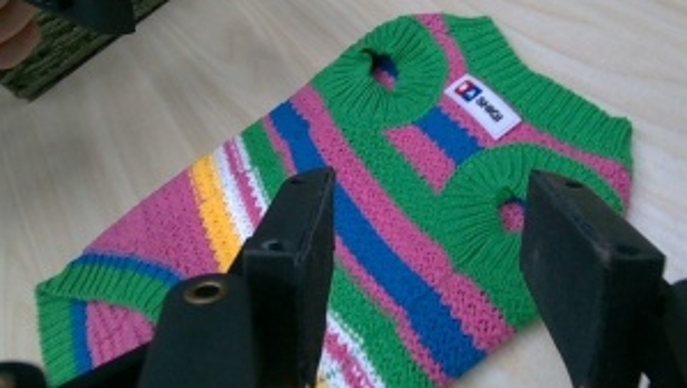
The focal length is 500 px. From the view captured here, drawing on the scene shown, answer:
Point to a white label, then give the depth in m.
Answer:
(481, 106), 0.209 m

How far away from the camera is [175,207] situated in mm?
254

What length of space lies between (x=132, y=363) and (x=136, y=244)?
196 mm

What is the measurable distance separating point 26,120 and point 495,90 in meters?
0.326

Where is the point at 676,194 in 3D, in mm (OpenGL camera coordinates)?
(122, 0, -173)

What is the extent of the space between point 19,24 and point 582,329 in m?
0.290

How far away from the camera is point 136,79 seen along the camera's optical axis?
0.339m

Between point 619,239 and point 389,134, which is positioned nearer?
point 619,239

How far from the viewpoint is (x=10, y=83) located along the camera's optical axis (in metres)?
0.360

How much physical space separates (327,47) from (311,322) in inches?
8.95

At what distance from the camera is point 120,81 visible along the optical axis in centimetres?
34.4

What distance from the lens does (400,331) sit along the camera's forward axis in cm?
17.8

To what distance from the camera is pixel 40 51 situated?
1.160 feet

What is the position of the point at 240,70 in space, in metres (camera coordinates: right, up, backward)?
(-0.062, 0.075, -0.303)

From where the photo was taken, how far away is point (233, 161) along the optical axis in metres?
0.255

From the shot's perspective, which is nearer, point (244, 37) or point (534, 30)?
point (534, 30)

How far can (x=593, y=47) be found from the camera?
0.708ft

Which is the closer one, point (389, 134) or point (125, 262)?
point (389, 134)
